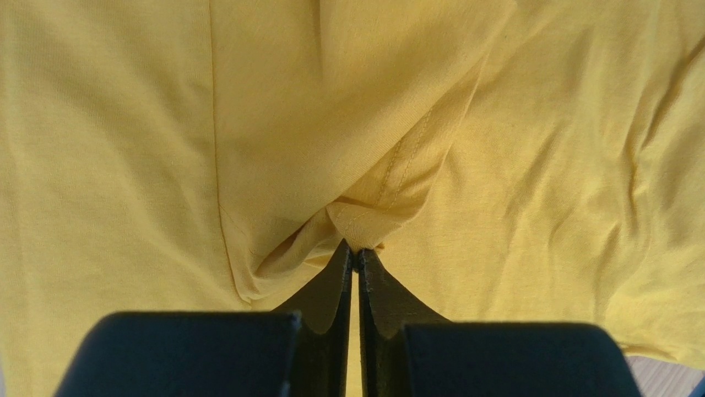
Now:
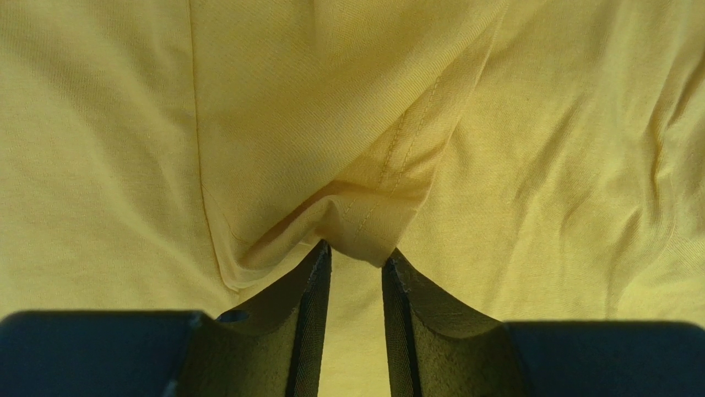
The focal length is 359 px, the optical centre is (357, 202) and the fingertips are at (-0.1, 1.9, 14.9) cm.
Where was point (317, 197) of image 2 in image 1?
[323, 214]
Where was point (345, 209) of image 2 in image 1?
[346, 224]
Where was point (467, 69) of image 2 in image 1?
[457, 99]
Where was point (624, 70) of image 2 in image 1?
[599, 100]
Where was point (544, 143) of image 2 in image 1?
[530, 164]
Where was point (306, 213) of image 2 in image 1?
[313, 228]
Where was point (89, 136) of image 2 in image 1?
[119, 162]
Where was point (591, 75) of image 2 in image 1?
[569, 104]
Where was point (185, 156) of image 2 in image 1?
[205, 179]
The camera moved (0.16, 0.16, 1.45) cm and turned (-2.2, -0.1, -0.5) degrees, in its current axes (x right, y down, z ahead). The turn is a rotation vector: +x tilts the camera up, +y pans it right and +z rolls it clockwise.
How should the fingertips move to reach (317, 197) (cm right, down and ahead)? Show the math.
Match in image 1: (323, 214)
Lens distortion: small
With the camera's turn undone = (323, 214) rotated by (2.2, 0.1, 0.5) degrees = (324, 200)
Disparity in x = 324 - 317 = 7 px, too small to triangulate
Depth by eye ≈ 14.6 cm
Right of the camera = (x - centre x) · depth / focal length = (317 - 357) · 14.6 / 359 = -1.6 cm
Down from the camera = (y - centre y) · depth / focal length = (197 - 202) · 14.6 / 359 = -0.2 cm
Offset = (right, down, depth) - fingertips = (-1.6, -0.2, 14.6) - (-0.1, 1.9, 14.9) = (-1.5, -2.1, -0.3) cm
Between the fingers? maybe
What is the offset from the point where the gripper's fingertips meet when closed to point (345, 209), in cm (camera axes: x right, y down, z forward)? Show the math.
Match in image 1: (346, 224)
Lens distortion: small
With the camera's turn undone = (346, 224) rotated by (2.2, 0.1, 0.5) degrees = (347, 210)
Disparity in x = 347 - 345 = 2 px, too small to triangulate
Depth by eye ≈ 14.5 cm
Right of the camera = (x - centre x) · depth / focal length = (345 - 357) · 14.5 / 359 = -0.5 cm
Down from the camera = (y - centre y) · depth / focal length = (209 - 202) · 14.5 / 359 = 0.3 cm
Offset = (right, down, depth) - fingertips = (-0.5, 0.3, 14.5) - (-0.1, 1.9, 14.9) = (-0.4, -1.6, -0.4) cm
Between the fingers? maybe
